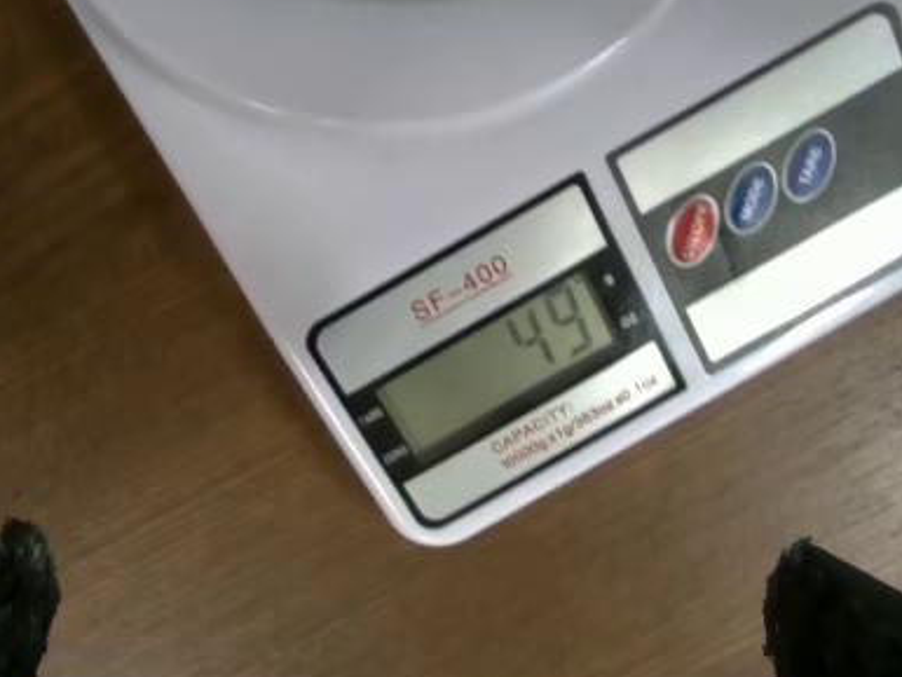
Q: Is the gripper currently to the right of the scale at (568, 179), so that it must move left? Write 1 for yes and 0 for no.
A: 0
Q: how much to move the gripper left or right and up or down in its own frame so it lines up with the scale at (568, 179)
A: right: 3.1 centimetres; up: 2.7 centimetres
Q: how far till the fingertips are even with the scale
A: about 8.5 centimetres
